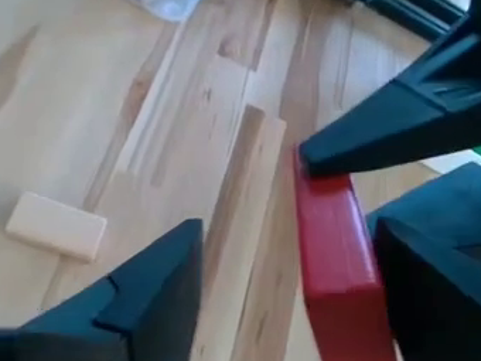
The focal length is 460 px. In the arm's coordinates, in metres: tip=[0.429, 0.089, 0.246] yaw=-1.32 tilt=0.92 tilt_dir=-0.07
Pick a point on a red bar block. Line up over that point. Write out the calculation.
Red bar block: at (341, 275)
Spot straight below the gripper: (296, 235)
Offset right in the picture ≈ -0.002 m
Offset up in the picture ≈ -0.014 m
Picture right, in the arm's axes = (cos(yaw), sin(yaw)) = (cos(-1.32), sin(-1.32)) = (0.248, -0.969)
Picture up, in the arm's axes = (-sin(yaw), cos(yaw)) = (0.969, 0.248)
Move = offset right × picture right + offset up × picture up = -0.002 × (0.248, -0.969) + (-0.014) × (0.969, 0.248) = (-0.014, -0.002) m
New position = tip + move = (0.429, 0.089) + (-0.014, -0.002) = (0.415, 0.087) m
Length of the move = √((-0.014)² + (-0.002)²) = 0.014 m
Lined up before moving (within 0.02 m)? 0.014 < 0.02, so yes
